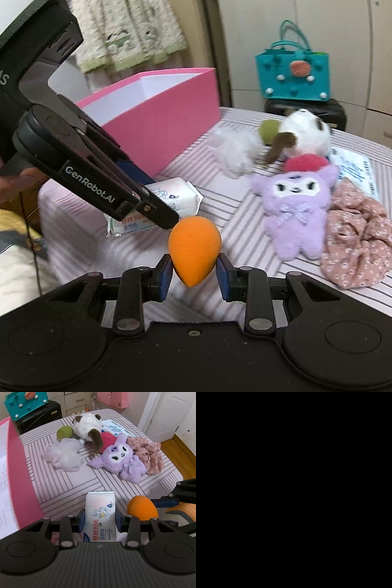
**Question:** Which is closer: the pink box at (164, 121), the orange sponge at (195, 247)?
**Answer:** orange sponge

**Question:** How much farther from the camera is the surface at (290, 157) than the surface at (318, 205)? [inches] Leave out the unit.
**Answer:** 3

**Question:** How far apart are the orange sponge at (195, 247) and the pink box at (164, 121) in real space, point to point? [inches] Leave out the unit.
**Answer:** 8

